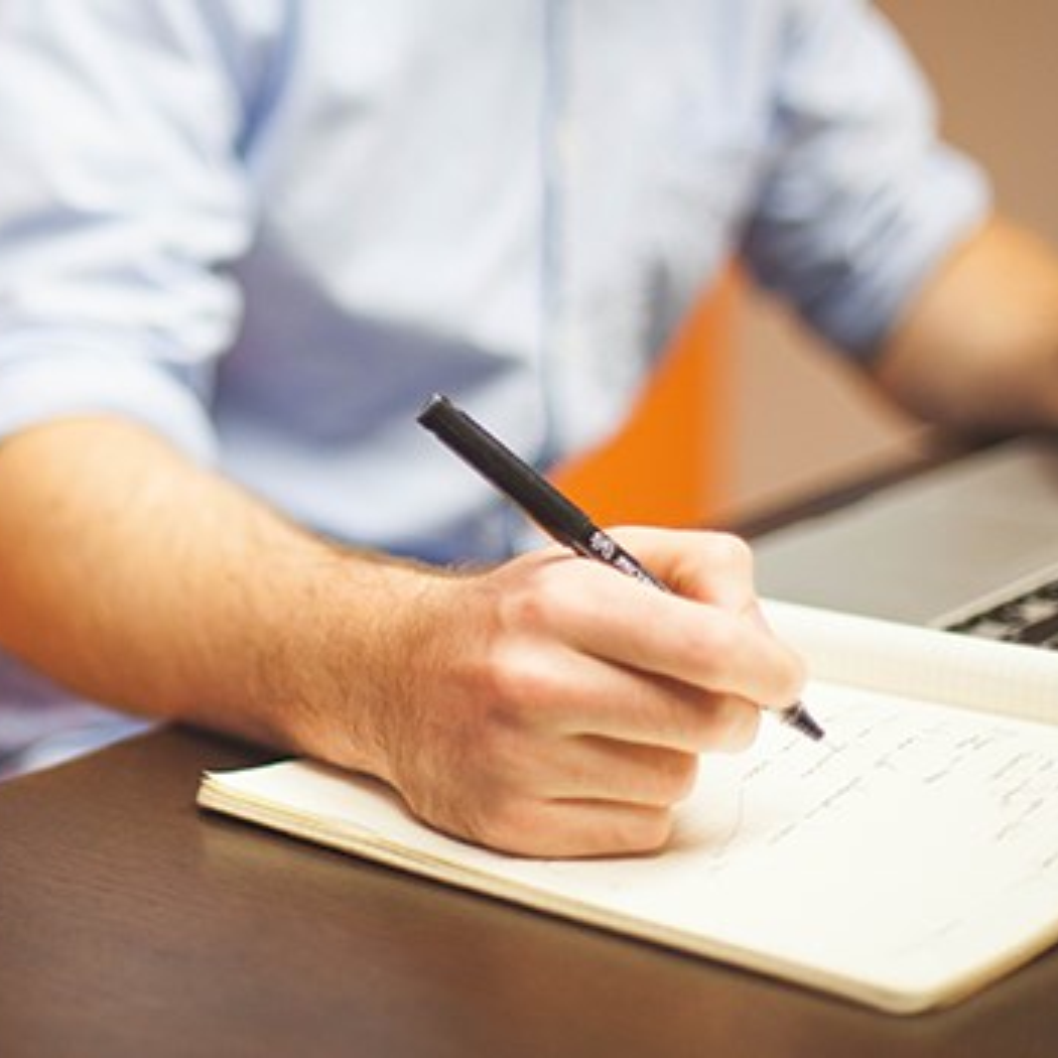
Input: what depth is the black pen near (557,512) at
Output: approximately 97.3 cm
Input: what depth is the point at (340,905) at
Output: approximately 92.9 cm
Input: what depth is the point at (1056,814) at
Output: approximately 96.3 cm
Input: what depth is the point at (569,663) at
Output: approximately 93.6 cm
Input: what depth is the point at (932,720) at
Output: approximately 103.5 cm
Input: Find the real distance, not the image one, between the black pen near (557,512) and the point at (932,720).
Output: approximately 14.5 cm
